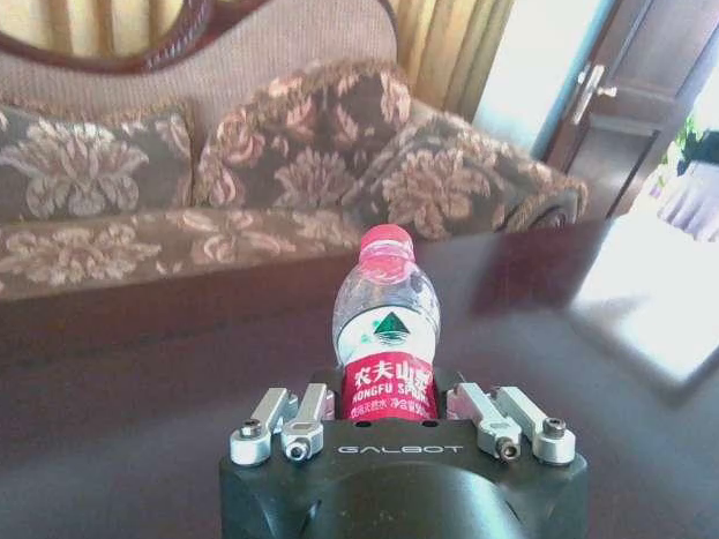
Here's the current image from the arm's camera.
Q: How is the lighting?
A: Bright light comes in from the right, washing out that side and glaring off the dark surface.
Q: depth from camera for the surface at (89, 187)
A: 1.14 meters
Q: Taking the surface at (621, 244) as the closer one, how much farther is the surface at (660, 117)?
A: 1.44 meters
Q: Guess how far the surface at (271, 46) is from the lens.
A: 1.45 meters
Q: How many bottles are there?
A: There is one bottle.
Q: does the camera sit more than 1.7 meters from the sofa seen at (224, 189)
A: No
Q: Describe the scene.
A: A dark gripper with silver linkages is at a plastic water bottle with a red cap and a red and white label, above a dark, shiny surface. Behind it is an ornate sofa with floral upholstery and cushions, in front of yellowish curtains. A dark wooden door stands open at the right.
